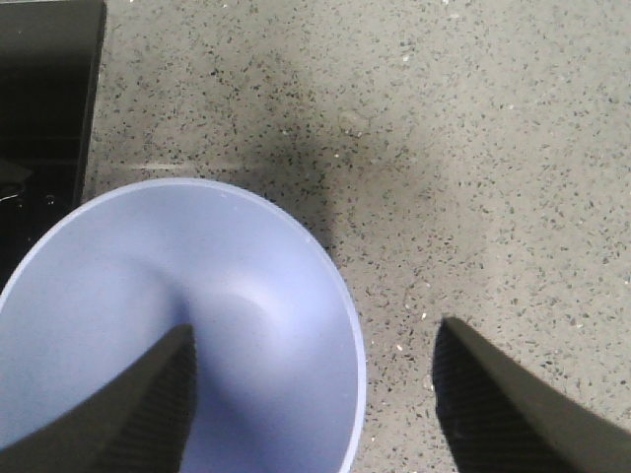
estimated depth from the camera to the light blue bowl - 23.3 cm
